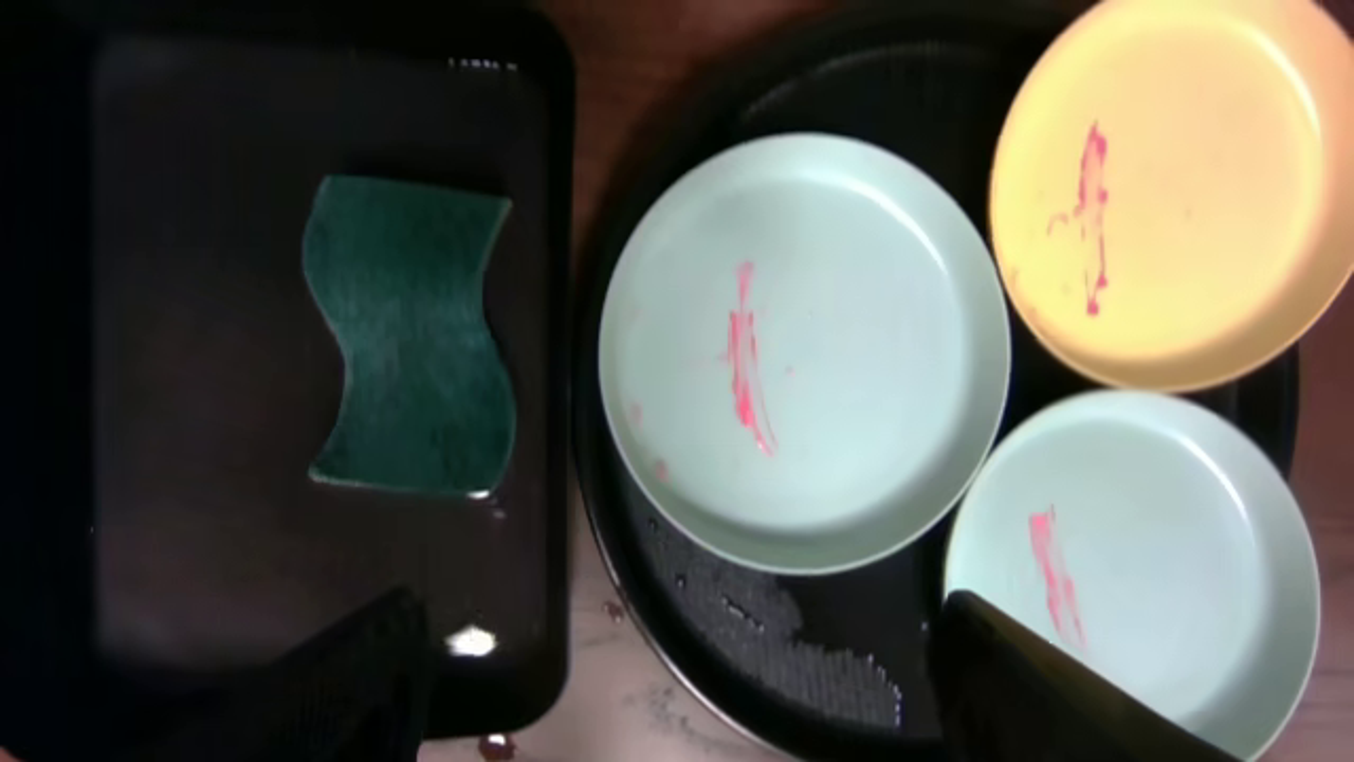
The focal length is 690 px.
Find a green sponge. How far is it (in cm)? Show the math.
Location: (403, 236)
Endpoints: (404, 182), (414, 489)
Apparent size = sqrt((414 - 404)**2 + (489 - 182)**2) = 307 px
Actual size ~ 11.3 cm
Depth = focal length * actual size / apparent size = 690 * 11.3 / 307 = 25.4 cm
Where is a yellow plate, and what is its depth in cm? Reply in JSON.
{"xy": [1173, 170], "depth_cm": 32.6}
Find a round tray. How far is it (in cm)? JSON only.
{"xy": [796, 648], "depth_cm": 31.5}
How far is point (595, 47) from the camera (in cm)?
29.2
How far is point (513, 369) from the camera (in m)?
0.29
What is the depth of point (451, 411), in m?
0.26
